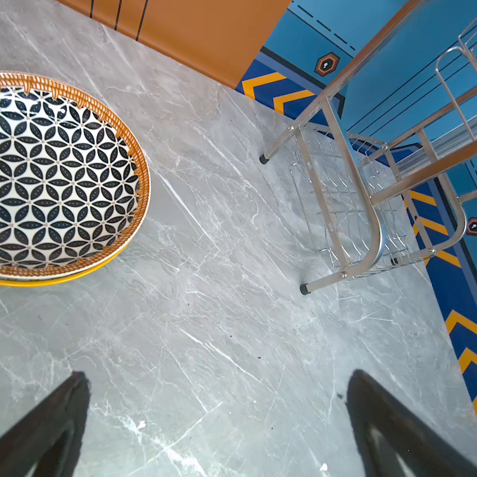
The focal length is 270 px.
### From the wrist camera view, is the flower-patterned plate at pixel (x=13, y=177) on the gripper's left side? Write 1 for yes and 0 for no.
1

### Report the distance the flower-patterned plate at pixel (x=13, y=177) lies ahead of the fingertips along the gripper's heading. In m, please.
0.20 meters more.

